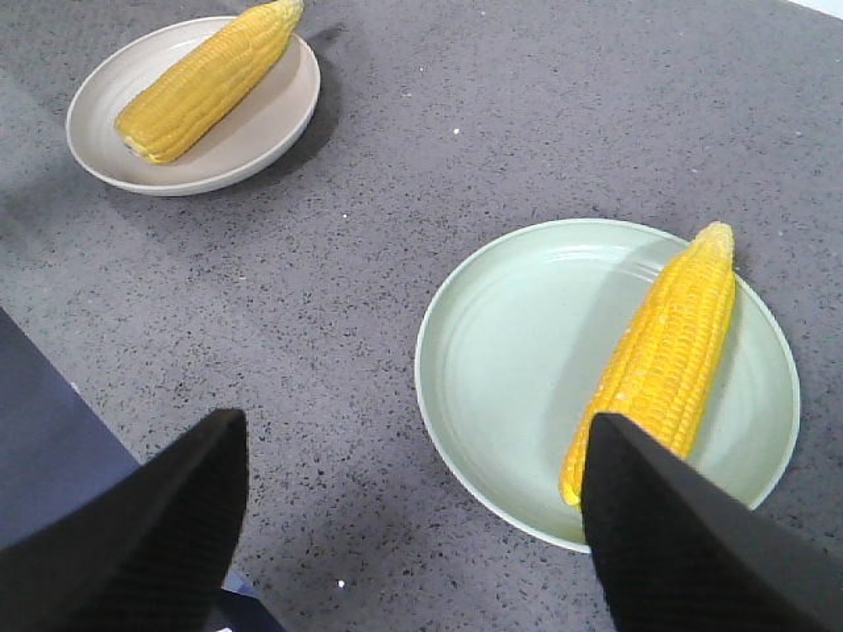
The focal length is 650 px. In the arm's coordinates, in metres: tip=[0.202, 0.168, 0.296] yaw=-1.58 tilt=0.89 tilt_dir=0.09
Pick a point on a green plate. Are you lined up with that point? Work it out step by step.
Green plate: pixel (501, 342)
Spot straight below the gripper: (467, 588)
Error right in the image ≈ 0.024 m
Error up in the image ≈ 0.128 m
Image right, in the arm's axes = (cos(yaw), sin(yaw)) = (cos(-1.58), sin(-1.58)) = (-0.009, -1.000)
Image up, in the arm's axes = (-sin(yaw), cos(yaw)) = (1.000, -0.009)
Move = error right × image right + error up × image up = 0.024 × (-0.009, -1.000) + 0.128 × (1.000, -0.009) = (0.128, -0.025) m
Target = tip + move = (0.202, 0.168) + (0.128, -0.025) = (0.330, 0.143) m
Length of the move = √(0.128² + (-0.025)²) = 0.130 m
Lined up (within 0.02 m)? 0.130 ≥ 0.02, so no
